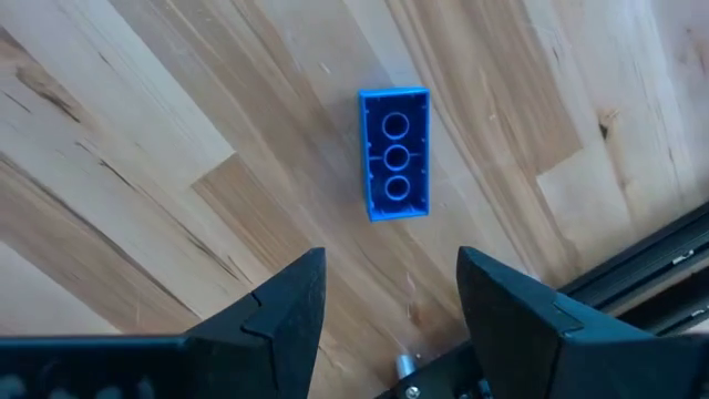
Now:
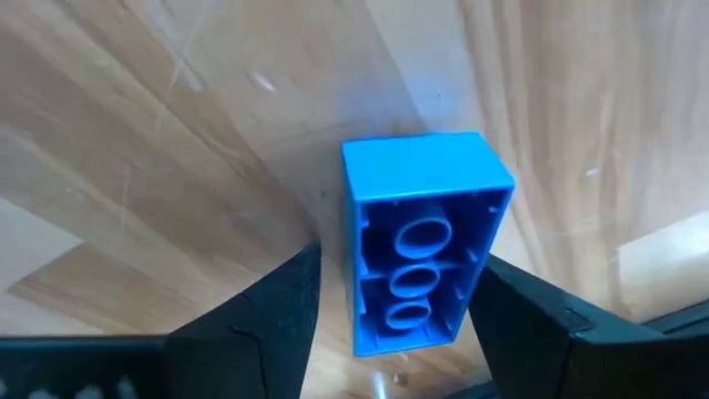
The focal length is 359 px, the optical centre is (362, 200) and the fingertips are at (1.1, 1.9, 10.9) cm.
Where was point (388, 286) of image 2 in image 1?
[383, 161]
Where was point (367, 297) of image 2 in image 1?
[374, 166]
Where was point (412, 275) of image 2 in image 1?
[394, 155]
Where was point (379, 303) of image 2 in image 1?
[380, 169]
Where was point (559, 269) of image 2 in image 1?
[502, 196]
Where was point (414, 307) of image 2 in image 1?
[400, 180]
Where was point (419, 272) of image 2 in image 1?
[398, 151]
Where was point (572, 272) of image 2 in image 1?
[512, 199]
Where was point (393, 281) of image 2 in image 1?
[385, 157]
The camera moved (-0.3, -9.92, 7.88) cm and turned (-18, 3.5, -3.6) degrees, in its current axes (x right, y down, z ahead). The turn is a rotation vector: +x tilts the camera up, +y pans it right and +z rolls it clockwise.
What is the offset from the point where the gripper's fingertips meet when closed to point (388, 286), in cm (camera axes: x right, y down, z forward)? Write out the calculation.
Same point in image 1: (383, 161)
Lens distortion: small
Corrected for the turn = (383, 161) rotated by (18, -3.5, 3.6) degrees = (368, 40)
Parallax in y = 40 - 286 = -246 px
Pixels from centre = 40 - 200 = -160 px
Depth = (focal length · move down - pixels from centre · move ahead) / parallax = (359 · (-9.92) - (-160) · 7.88) / (-246) = (-3561.28 - (-1260.8)) / (-246) = -2300.48 / (-246) = 9.4 cm
Right of the camera = (x - centre x) · depth / focal length = (388 - 362) · 9.4 / 359 = 0.7 cm
Down from the camera = (y - centre y) · depth / focal length = (286 - 200) · 9.4 / 359 = 2.3 cm
From the fingertips = (right, down, depth) - fingertips = (0.7, 2.3, 9.4) - (1.1, 1.9, 10.9) = (-0.4, 0.4, -1.5) cm
If I closed now, would that point be between the fingertips? yes
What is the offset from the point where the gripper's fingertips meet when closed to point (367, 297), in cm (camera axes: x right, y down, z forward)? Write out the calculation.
Same point in image 1: (374, 166)
Lens distortion: small
Corrected for the turn = (374, 166) rotated by (18, -3.5, 3.6) degrees = (358, 45)
Parallax in y = 45 - 297 = -252 px
Pixels from centre = 45 - 200 = -155 px
Depth = (focal length · move down - pixels from centre · move ahead) / parallax = (359 · (-9.92) - (-155) · 7.88) / (-252) = (-3561.28 - (-1221.4)) / (-252) = -2339.88 / (-252) = 9.3 cm
Right of the camera = (x - centre x) · depth / focal length = (367 - 362) · 9.3 / 359 = 0.1 cm
Down from the camera = (y - centre y) · depth / focal length = (297 - 200) · 9.3 / 359 = 2.5 cm
From the fingertips = (right, down, depth) - fingertips = (0.1, 2.5, 9.3) - (1.1, 1.9, 10.9) = (-1.0, 0.6, -1.6) cm
If I closed now, would that point be between the fingertips? yes
